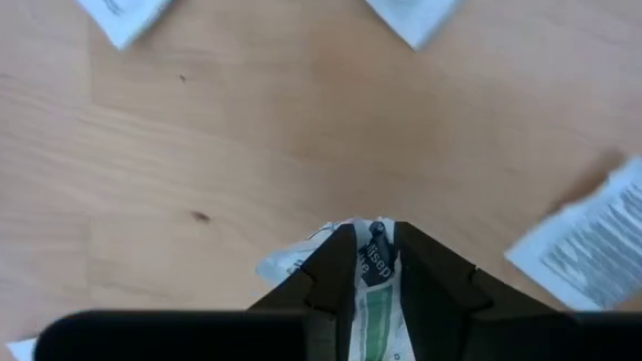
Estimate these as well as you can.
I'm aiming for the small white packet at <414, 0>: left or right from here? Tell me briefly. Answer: Right, no doubt.
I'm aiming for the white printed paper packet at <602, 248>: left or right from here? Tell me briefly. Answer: Right, no doubt.
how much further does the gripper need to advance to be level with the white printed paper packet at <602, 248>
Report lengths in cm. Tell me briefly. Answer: About 1.7 cm.
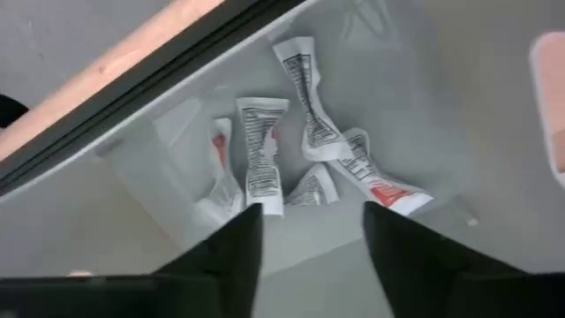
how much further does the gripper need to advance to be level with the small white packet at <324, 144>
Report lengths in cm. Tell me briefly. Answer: About 4.4 cm.
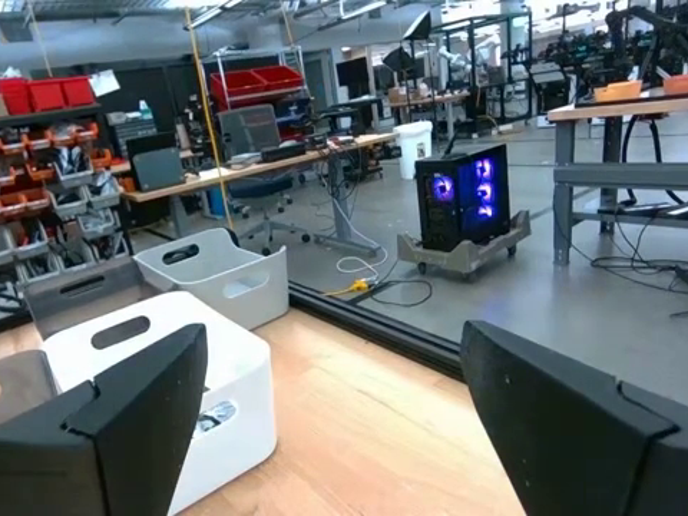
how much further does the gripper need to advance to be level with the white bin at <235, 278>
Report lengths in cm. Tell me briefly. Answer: About 38.2 cm.
